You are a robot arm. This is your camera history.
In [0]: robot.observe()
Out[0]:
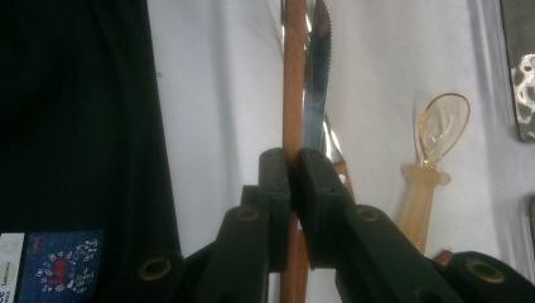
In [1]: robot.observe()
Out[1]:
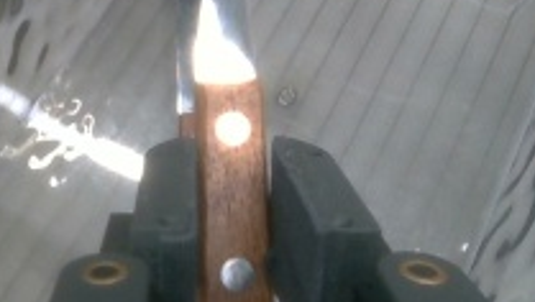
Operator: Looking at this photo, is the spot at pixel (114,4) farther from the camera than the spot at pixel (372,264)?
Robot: yes
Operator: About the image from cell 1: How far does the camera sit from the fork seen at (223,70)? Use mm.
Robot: 86 mm
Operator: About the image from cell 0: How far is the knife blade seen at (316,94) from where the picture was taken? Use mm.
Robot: 169 mm
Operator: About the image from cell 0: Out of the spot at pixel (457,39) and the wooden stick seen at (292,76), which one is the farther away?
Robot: the spot at pixel (457,39)
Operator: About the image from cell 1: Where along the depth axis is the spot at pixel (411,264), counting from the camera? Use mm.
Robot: 73 mm
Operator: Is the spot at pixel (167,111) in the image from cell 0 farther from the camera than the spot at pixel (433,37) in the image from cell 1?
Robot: no
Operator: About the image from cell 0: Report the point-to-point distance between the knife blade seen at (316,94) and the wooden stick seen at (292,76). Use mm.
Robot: 91 mm
